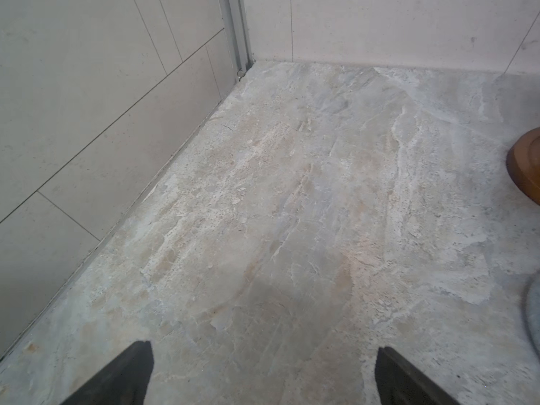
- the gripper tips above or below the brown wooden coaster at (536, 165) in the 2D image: Below
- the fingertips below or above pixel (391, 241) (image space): Below
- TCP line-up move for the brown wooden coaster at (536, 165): Right: 9.5 inches / up: 1.1 inches
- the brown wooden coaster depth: 8.4 inches
